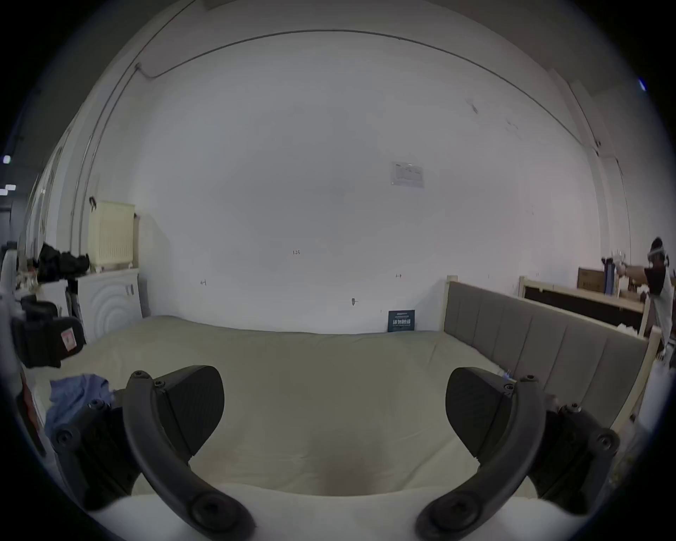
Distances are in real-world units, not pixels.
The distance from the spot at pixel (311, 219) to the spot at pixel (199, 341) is 91 centimetres.
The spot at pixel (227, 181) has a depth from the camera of 108 centimetres.
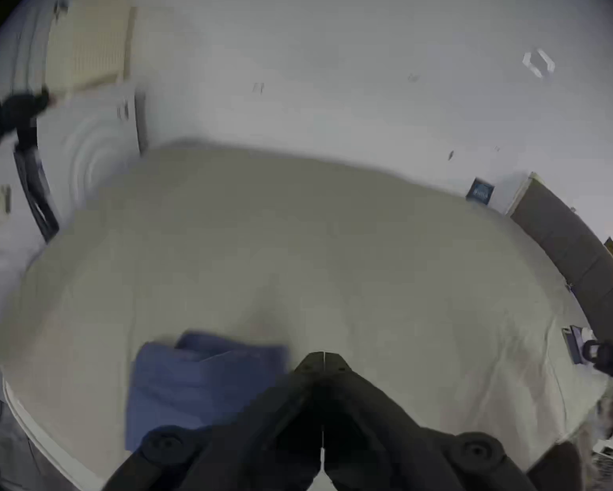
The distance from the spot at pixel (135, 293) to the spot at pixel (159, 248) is 11 centimetres.
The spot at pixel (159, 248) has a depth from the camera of 41 centimetres.
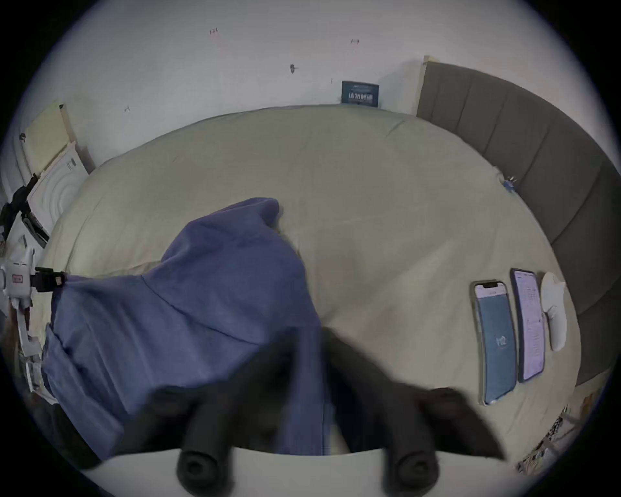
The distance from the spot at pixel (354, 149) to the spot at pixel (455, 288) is 29 centimetres.
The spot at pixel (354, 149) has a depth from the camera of 31 centimetres.
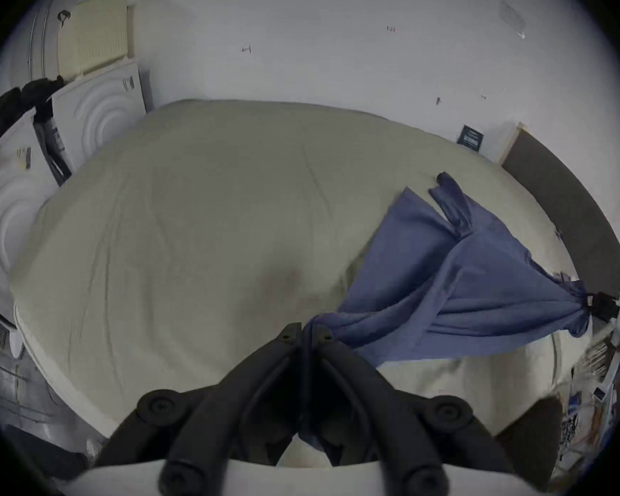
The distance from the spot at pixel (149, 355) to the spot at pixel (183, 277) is 11 centimetres.
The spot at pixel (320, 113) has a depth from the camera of 68 centimetres.
